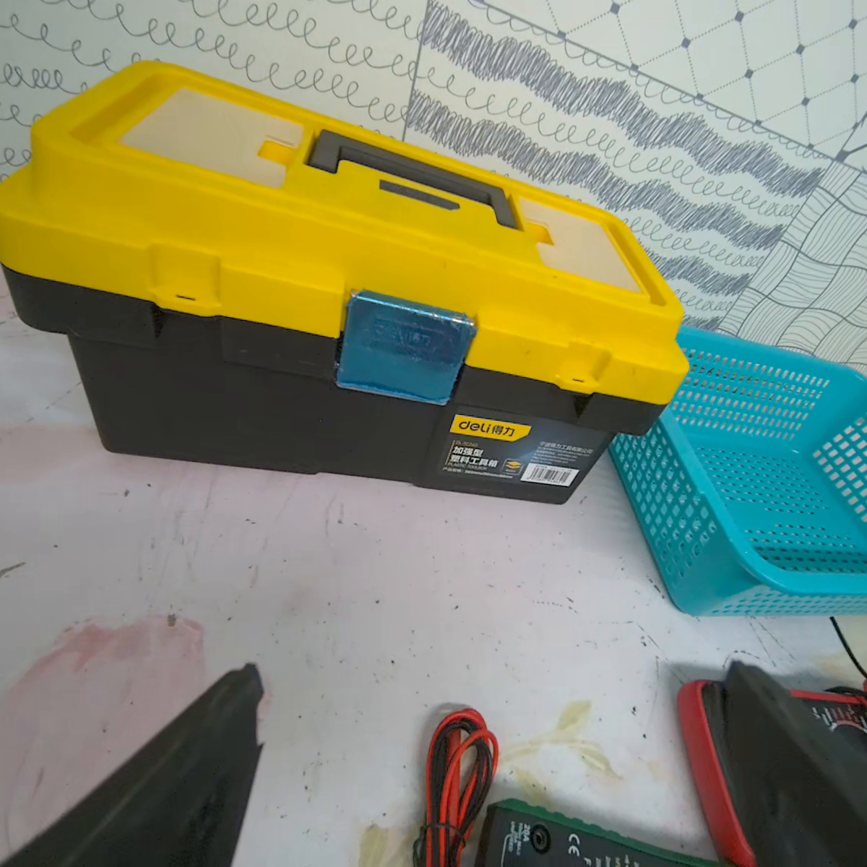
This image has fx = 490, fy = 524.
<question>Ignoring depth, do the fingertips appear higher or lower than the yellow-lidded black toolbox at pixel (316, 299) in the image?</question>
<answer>lower</answer>
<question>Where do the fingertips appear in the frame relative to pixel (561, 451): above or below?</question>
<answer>below</answer>
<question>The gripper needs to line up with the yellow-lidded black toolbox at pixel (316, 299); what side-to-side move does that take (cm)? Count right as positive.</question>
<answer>-8.5</answer>
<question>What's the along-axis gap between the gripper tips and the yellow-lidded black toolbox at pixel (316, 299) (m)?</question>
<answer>0.172</answer>
